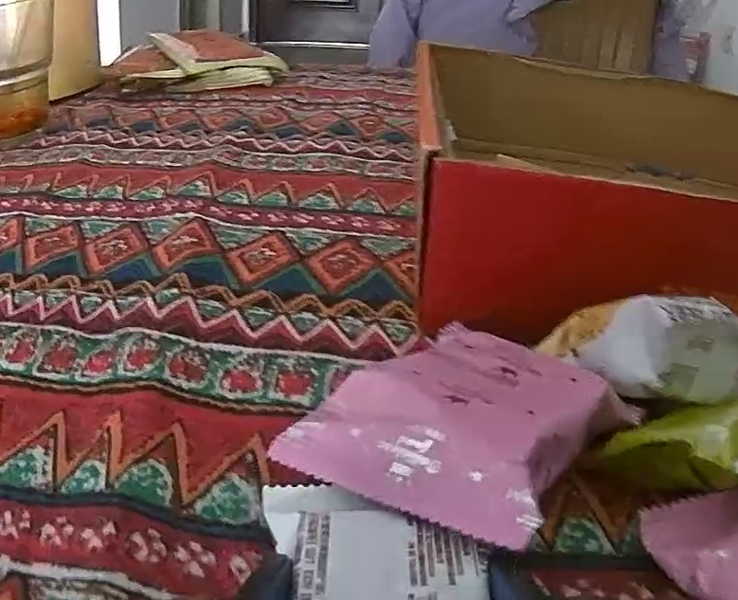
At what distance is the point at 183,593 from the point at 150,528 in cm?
2.3

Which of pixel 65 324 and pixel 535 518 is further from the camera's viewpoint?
pixel 65 324

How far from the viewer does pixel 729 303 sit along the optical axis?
0.242 m

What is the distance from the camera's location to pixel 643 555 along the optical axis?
17.5cm

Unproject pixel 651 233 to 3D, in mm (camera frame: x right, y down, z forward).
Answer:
(96, -25, 229)

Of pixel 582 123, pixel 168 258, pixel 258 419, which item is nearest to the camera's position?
pixel 258 419

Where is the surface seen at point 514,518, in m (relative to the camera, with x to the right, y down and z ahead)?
(0.032, 0.047, 0.146)

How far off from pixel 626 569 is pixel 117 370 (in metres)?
0.175

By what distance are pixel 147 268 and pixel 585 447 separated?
19.8 cm

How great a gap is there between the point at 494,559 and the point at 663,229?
0.143 m

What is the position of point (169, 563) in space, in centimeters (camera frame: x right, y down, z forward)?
(-5.2, 6.6, 16.6)

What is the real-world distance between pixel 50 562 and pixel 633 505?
0.164 meters

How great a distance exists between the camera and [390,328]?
0.266 meters

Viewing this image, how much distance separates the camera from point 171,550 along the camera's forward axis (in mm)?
170

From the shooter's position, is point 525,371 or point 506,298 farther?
point 506,298

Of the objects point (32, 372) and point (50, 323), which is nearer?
point (32, 372)

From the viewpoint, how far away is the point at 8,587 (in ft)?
0.510

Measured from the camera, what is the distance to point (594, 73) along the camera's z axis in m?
0.421

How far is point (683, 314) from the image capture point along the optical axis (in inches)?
7.71

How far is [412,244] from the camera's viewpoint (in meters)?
0.328

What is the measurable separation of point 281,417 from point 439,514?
0.084 m

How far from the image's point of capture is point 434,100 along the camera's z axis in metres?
0.280

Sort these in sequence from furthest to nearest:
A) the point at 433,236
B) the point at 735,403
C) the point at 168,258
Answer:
1. the point at 168,258
2. the point at 433,236
3. the point at 735,403
